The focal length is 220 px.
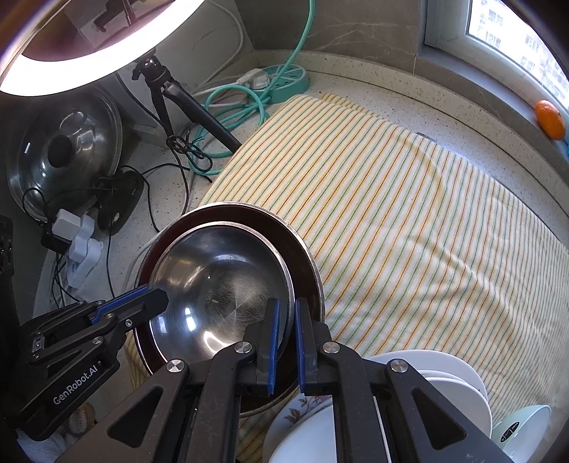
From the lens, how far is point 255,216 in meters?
0.140

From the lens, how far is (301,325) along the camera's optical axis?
9.4 centimetres

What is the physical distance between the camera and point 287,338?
4.48 inches

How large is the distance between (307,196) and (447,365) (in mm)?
198

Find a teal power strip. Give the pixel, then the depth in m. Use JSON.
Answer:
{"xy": [280, 82], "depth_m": 0.302}

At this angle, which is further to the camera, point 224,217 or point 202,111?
point 202,111

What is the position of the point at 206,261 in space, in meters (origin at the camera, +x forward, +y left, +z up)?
(0.161, 0.061, -0.011)

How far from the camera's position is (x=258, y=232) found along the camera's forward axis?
136mm

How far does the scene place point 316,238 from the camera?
0.197 meters

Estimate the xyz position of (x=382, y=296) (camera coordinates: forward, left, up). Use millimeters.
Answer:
(168, -81, -41)

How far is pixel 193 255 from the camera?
0.511 feet

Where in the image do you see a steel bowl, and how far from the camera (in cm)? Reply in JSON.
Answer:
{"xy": [221, 285], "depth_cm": 16.0}

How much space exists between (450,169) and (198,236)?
0.268m

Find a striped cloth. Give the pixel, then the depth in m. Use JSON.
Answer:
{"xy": [408, 232], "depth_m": 0.179}

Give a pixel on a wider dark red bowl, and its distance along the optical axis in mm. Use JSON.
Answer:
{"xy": [305, 256], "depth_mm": 123}

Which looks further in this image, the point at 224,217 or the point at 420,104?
the point at 420,104

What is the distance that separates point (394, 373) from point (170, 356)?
14.8cm

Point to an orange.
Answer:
[549,119]

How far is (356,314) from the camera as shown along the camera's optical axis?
171 mm

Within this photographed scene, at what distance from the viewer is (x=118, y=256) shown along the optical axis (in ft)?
0.964

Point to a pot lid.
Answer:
[64,156]

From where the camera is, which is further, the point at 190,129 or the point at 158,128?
the point at 190,129

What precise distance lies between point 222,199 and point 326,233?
12.0 centimetres
